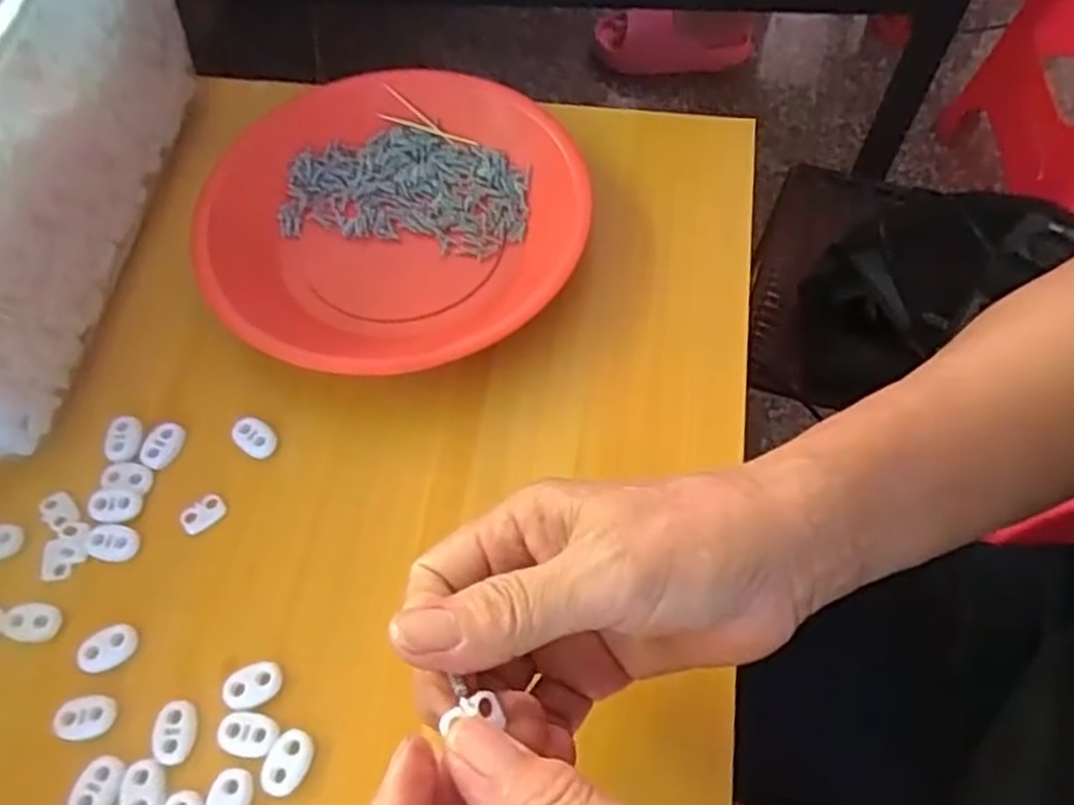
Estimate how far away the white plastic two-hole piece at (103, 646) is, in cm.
31.7
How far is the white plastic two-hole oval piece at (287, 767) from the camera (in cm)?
29.5
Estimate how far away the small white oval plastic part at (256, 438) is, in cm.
36.1
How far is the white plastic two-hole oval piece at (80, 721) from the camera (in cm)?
30.3
